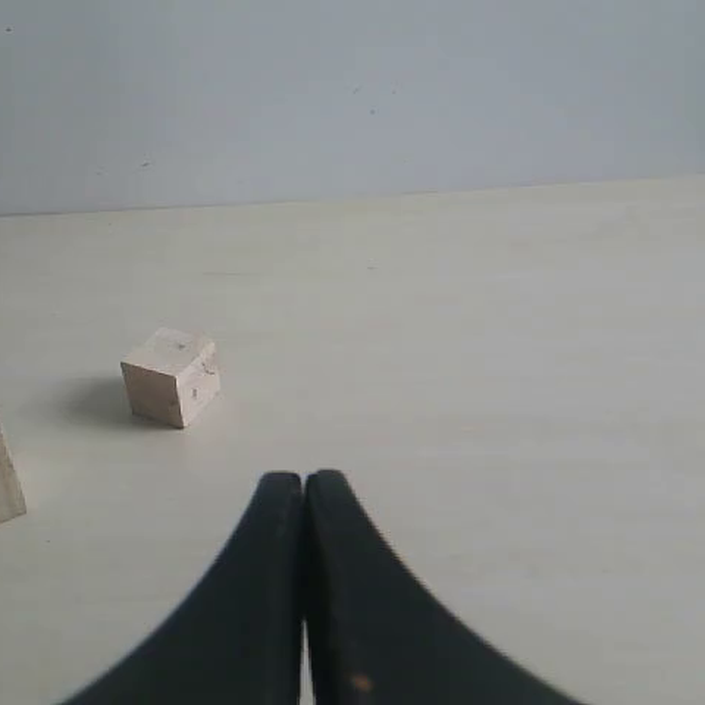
Question: In a left-right flipped copy of this image, is the small wood cube at pixel 172,376 to the left or right of the gripper?
Answer: right

Question: If the small wood cube at pixel 172,376 were shoved to the right across the picture, would it head toward the middle or the edge?
Answer: the middle

